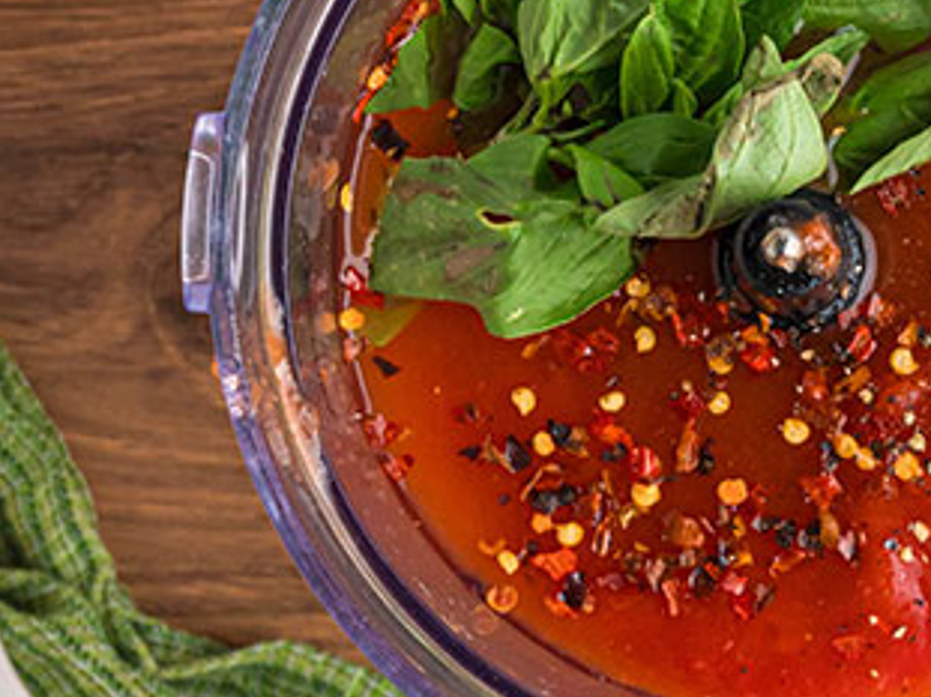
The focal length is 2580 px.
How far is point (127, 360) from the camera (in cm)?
48.7
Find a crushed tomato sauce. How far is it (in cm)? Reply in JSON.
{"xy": [878, 411], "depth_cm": 40.0}
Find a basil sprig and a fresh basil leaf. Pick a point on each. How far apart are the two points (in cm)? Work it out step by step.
Basil sprig: pixel (678, 61), depth ~ 37.4 cm
Fresh basil leaf: pixel (495, 237), depth ~ 37.5 cm
Offset across the image ~ 3.7 cm
Depth offset = 37.5 - 37.4 = 0.1 cm
Total distance = sqrt(offset across the image**2 + depth offset**2) = sqrt(3.7**2 + 0.1**2) = 3.7 cm
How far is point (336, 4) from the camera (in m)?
0.425
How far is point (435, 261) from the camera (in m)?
0.382
